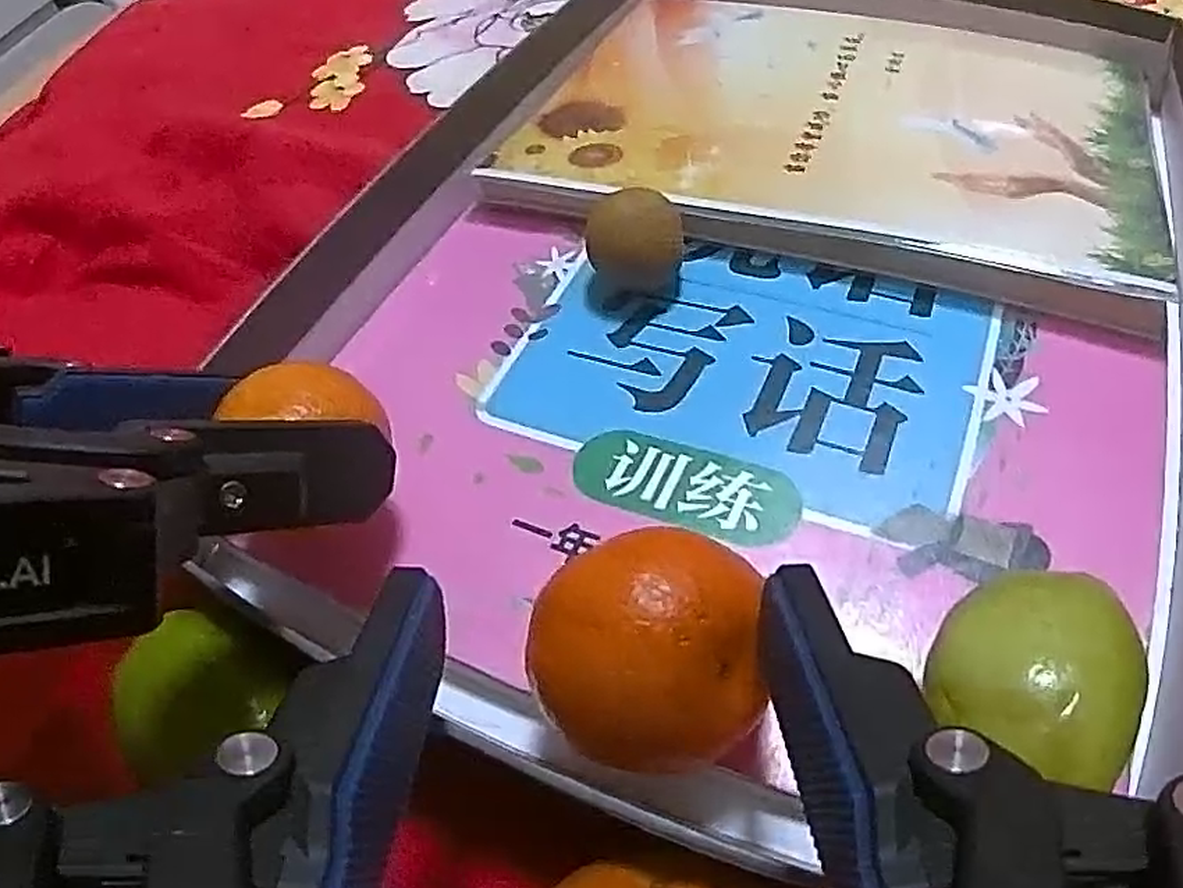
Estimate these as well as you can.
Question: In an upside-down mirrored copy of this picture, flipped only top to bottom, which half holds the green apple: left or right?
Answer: right

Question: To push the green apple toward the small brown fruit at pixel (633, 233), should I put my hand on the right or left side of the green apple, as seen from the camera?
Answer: right

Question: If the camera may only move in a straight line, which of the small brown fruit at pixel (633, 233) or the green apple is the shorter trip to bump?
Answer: the green apple

